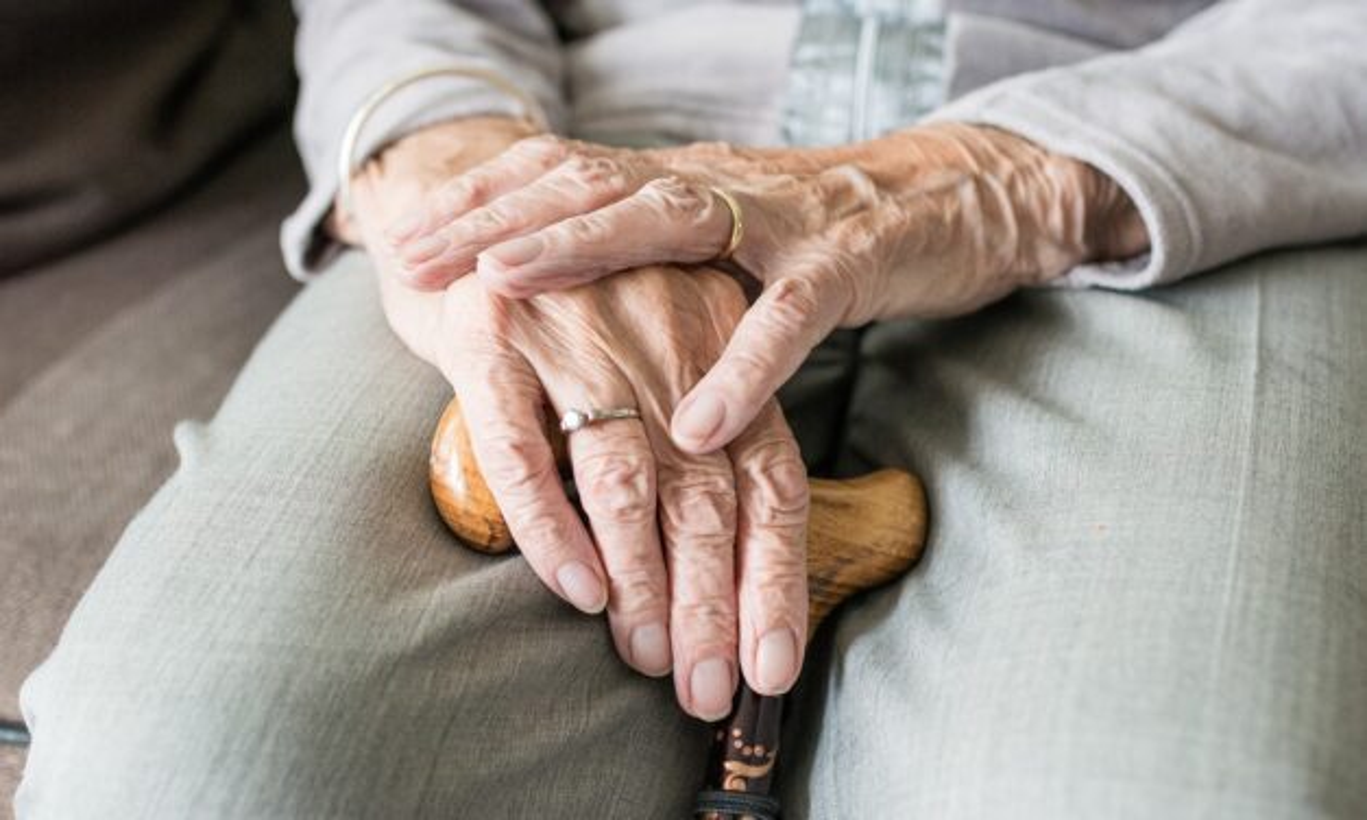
I want to know how far the gold bangle bracelet near (413, 79) is from the camera.
a: 0.785 m b: 0.557 m
b
how long is the curved cane grip near (836, 517) actually, not in the image
a: 0.584 m b: 0.270 m c: 0.124 m
c
Estimate the distance between the camera and the silver ring with stone near (594, 417).
a: 0.288 m b: 0.446 m c: 0.690 m
b
